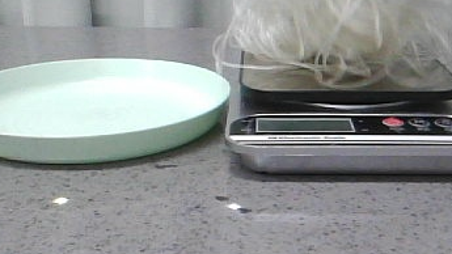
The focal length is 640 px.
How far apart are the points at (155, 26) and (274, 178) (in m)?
0.477
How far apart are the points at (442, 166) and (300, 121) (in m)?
0.085
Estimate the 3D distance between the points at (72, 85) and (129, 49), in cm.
34.3
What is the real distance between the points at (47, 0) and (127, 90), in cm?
31.8
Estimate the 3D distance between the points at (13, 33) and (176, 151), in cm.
55.6
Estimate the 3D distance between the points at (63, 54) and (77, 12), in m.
0.053
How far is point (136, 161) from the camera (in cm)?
36.5
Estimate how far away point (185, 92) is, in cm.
49.0
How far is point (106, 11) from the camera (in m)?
0.815
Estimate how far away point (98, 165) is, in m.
0.358
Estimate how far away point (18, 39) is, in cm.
83.7
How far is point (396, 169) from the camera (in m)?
0.342
